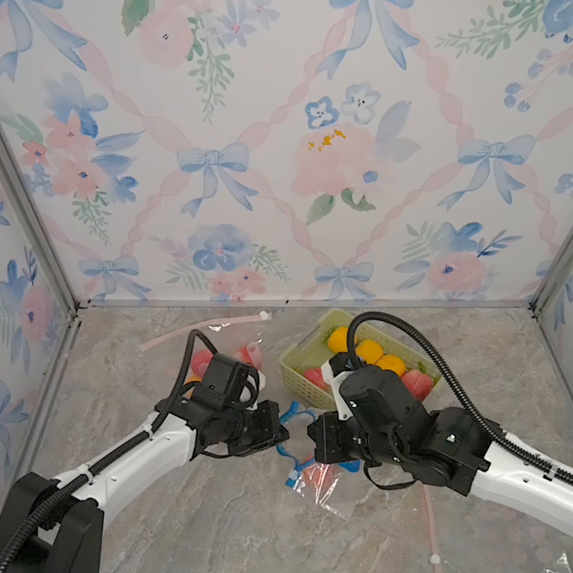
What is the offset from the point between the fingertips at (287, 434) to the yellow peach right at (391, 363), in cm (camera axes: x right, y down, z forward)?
22.4, -12.2, 18.1
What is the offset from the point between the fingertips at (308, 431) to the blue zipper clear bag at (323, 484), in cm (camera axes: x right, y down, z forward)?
2.5, 8.4, 1.2
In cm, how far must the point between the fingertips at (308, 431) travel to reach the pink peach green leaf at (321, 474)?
7.2
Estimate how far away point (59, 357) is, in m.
1.172
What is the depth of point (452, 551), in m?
0.856
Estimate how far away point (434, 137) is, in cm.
94.0
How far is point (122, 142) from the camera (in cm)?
94.4
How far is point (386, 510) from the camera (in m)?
0.902
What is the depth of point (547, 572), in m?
0.823
